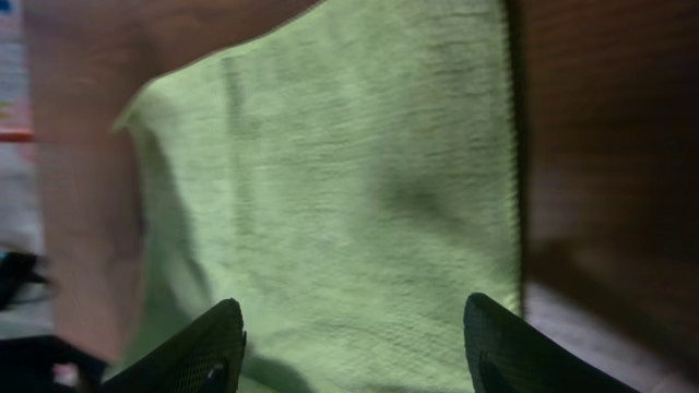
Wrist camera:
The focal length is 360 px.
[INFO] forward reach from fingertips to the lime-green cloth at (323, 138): 83 mm
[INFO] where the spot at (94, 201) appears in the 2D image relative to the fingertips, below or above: above
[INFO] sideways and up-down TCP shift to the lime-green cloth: 11 mm to the left, then 28 mm up
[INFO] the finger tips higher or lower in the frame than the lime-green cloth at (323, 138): lower
